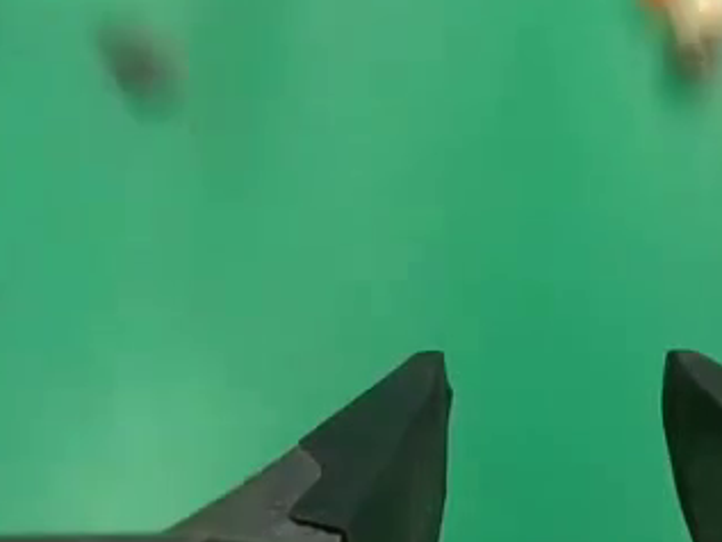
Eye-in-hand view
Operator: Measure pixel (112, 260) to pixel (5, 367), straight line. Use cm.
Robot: 4.8 centimeters
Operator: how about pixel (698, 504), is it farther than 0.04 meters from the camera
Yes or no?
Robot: Yes
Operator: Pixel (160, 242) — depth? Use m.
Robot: 0.287 meters
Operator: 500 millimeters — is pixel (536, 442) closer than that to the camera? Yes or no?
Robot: Yes
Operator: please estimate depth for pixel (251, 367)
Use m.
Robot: 0.267 meters
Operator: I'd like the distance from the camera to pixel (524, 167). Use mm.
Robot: 314 millimeters
